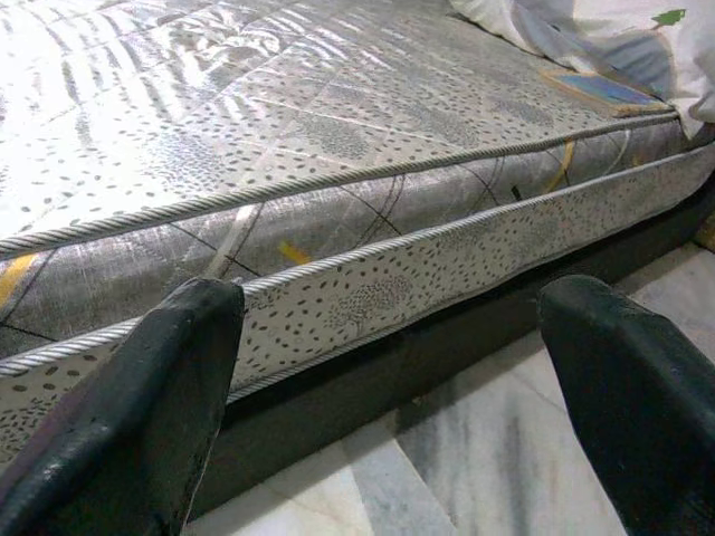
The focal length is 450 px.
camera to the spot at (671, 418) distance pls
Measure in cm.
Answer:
about 6.2 centimeters
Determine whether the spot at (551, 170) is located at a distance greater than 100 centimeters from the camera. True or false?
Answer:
false
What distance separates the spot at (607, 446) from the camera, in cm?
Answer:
about 7.7 centimeters
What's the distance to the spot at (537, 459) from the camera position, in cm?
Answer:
about 68.6 centimeters
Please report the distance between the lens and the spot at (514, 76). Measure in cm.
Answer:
about 72.1 centimeters
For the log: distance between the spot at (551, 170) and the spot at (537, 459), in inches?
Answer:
about 17.1 inches
